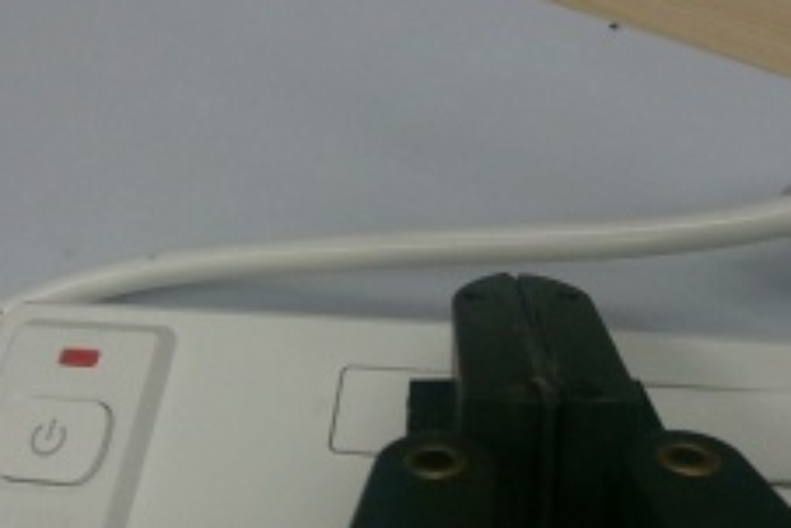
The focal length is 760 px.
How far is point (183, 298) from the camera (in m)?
0.16
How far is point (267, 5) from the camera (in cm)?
19.8
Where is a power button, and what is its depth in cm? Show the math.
Position in the image: (54, 428)
Edges: (48, 484), (53, 400)
Size in pixels = sqrt((53 - 48)^2 + (484 - 400)^2) = 84 px
True size: about 1.3 cm
Distance from the camera = focal length * true size / size in pixels = 760 * 1.3 / 84 = 11.8 cm
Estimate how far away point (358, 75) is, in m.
0.18
